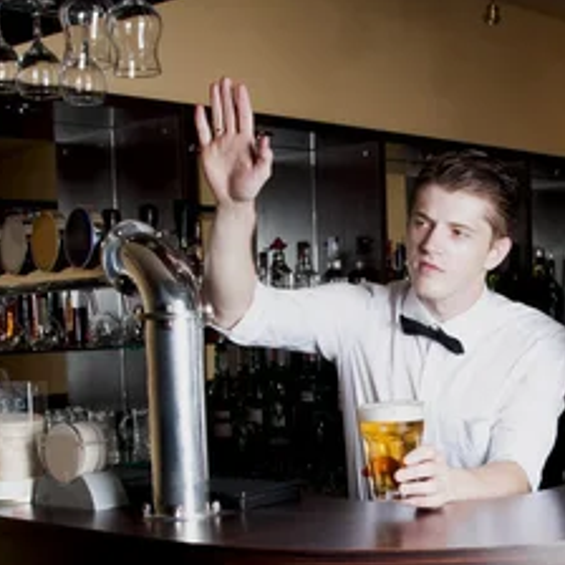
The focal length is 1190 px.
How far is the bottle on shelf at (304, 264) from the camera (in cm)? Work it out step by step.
Endpoints: (298, 240), (308, 286)
Actual size ≈ 17.1 cm
Size in the image = √((308 - 298)² + (286 - 240)²) = 47 px
Distance = focal length × actual size / size in the image = 1190 × 17.1 / 47 = 433.0 cm
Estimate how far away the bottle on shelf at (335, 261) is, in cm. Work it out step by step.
Endpoints: (334, 235), (334, 282)
Actual size ≈ 17.2 cm
Size in the image = 282 - 235 = 47 px
Distance = focal length × actual size / size in the image = 1190 × 17.2 / 47 = 435.5 cm
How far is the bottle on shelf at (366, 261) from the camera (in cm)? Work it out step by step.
Endpoints: (364, 234), (364, 281)
Actual size ≈ 17.0 cm
Size in the image = 281 - 234 = 47 px
Distance = focal length × actual size / size in the image = 1190 × 17.0 / 47 = 430.4 cm
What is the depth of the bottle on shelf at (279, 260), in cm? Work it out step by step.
Endpoints: (275, 237), (281, 288)
Actual size ≈ 18.3 cm
Size in the image = √((281 - 275)² + (288 - 237)²) = 51 px
Distance = focal length × actual size / size in the image = 1190 × 18.3 / 51 = 427.0 cm
